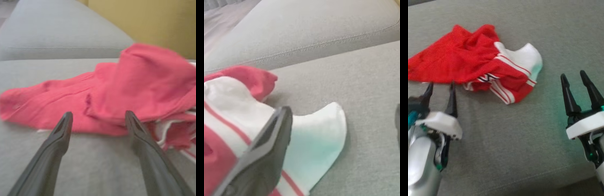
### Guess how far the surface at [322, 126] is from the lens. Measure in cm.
23.8

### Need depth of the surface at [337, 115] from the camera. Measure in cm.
24.8

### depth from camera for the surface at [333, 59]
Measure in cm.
39.0

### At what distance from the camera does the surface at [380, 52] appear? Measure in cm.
36.3

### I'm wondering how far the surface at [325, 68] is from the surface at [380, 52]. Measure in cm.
8.5

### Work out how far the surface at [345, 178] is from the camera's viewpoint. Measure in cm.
19.4

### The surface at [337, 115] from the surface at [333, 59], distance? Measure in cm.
16.1

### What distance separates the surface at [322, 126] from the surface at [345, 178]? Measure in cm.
5.8

